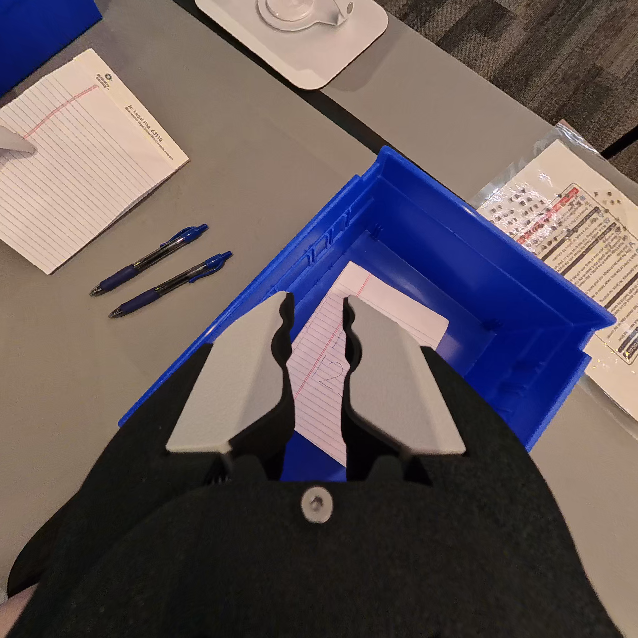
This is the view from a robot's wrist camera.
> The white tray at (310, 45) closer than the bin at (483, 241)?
Nope
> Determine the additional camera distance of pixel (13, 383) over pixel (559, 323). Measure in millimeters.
Around 54 millimeters, I think.
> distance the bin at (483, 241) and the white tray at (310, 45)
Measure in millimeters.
Around 349 millimeters.
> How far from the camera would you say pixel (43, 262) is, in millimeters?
It's roughly 292 millimeters from the lens.
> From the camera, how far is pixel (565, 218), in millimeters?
It's roughly 313 millimeters from the lens.
